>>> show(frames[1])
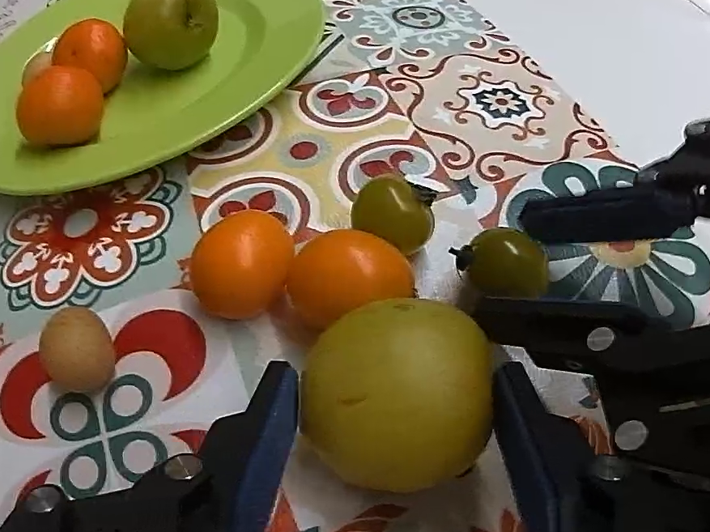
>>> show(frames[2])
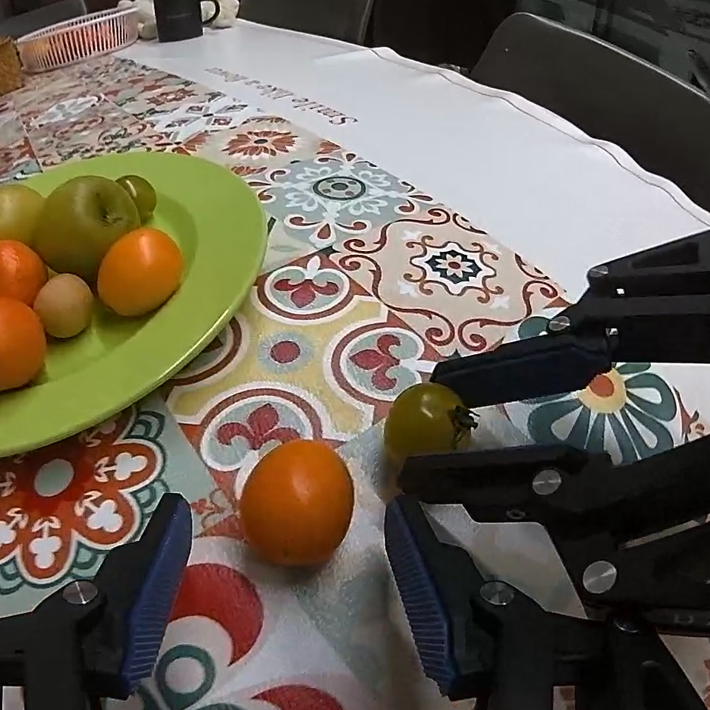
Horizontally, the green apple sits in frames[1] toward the left.
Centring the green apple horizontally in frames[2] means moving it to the right.
